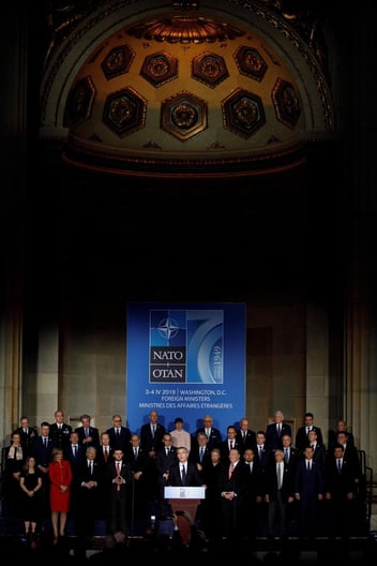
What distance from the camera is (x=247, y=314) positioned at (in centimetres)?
2624

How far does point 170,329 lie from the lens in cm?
2444

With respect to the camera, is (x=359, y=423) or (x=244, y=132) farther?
(x=244, y=132)

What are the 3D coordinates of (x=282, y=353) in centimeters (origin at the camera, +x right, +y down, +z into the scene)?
(187, 140, 2578)

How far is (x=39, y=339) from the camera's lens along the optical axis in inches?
928

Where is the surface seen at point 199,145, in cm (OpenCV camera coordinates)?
(23, -284, 2671)

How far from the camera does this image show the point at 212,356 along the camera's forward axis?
24.5 meters

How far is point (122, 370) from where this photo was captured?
85.8 feet

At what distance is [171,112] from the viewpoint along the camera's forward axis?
2664 centimetres

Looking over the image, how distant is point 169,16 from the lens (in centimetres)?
2369

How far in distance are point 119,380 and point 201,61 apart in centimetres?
663

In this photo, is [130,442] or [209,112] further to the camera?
[209,112]

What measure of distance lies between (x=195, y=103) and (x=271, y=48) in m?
3.57

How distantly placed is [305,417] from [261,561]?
397 inches

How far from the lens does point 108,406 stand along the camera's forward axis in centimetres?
2596

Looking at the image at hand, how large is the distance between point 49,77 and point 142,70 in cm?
340

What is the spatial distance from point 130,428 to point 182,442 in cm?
285

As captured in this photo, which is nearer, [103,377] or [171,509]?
[171,509]

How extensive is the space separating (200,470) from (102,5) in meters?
8.43

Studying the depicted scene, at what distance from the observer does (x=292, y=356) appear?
25.6 metres

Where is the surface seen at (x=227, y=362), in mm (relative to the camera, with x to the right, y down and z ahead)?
(740, 1510, 24500)
